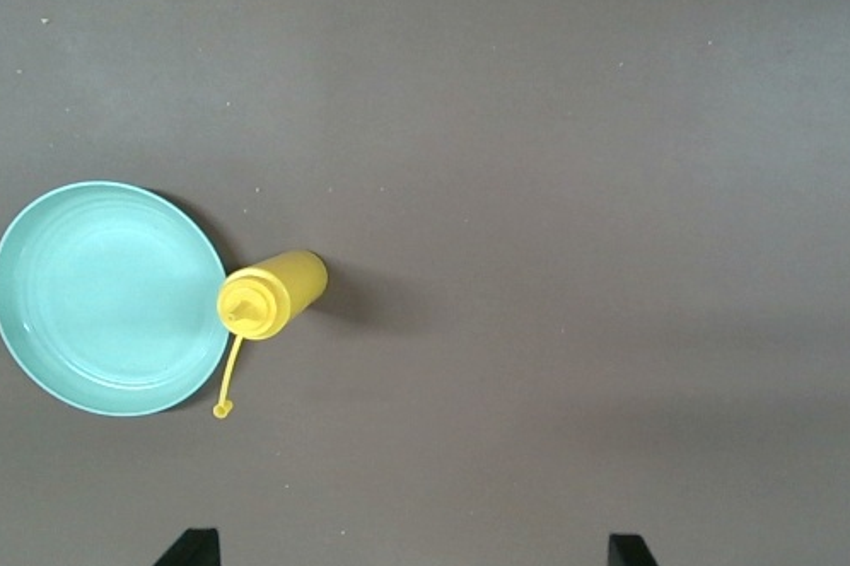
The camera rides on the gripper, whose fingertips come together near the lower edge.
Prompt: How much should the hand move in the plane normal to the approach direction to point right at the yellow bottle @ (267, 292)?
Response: 11.0 cm left / 4.0 cm up

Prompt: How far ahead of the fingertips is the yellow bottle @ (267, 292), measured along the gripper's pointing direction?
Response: around 25.9 cm

